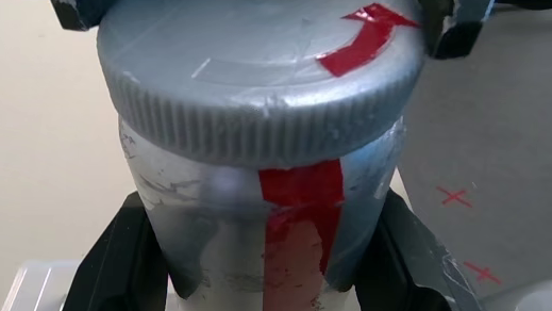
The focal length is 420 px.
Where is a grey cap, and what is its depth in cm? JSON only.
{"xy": [260, 55], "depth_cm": 6.7}
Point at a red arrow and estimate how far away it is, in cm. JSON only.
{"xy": [380, 19], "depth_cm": 7.2}
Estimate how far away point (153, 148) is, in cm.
7.2
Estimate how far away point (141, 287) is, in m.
0.10
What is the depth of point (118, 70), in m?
0.07
